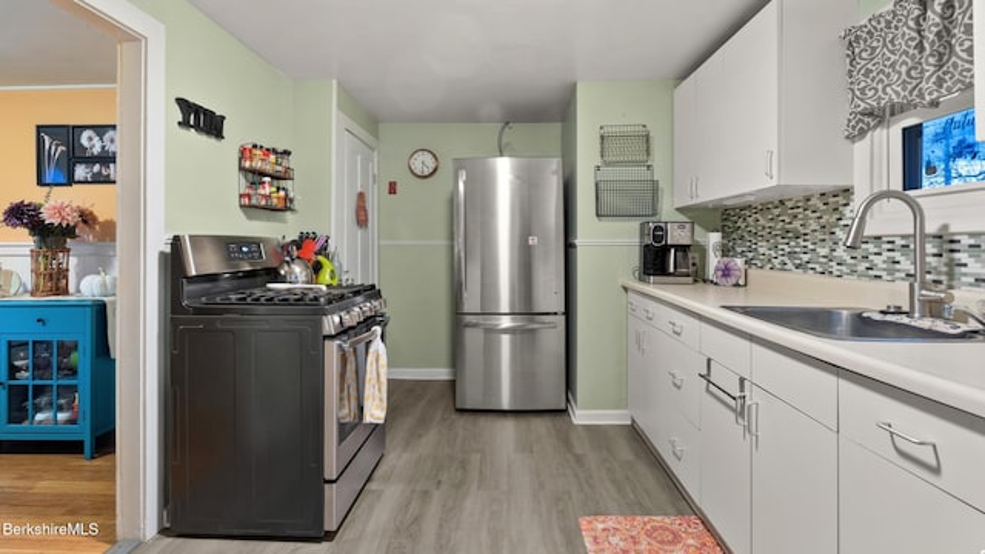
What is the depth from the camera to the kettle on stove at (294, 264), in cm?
294.5
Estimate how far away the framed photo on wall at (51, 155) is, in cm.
346.1
